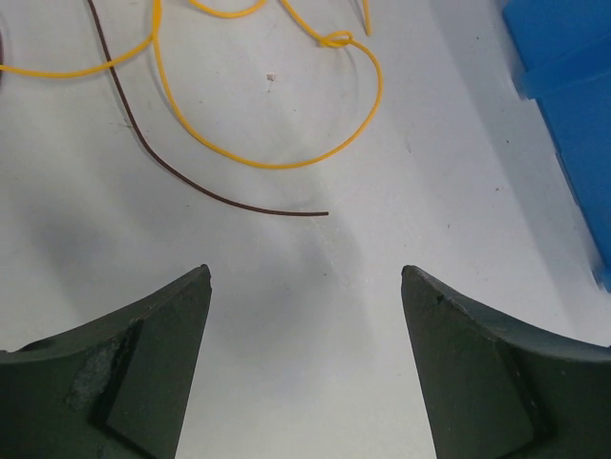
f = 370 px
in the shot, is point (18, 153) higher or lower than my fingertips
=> Higher.
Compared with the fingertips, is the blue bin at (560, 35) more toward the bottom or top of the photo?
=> Top.
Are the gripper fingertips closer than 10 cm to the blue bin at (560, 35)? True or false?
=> False.
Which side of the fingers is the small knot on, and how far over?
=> Right 1.8 cm.
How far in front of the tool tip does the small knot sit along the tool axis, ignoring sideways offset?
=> ~11.5 cm.
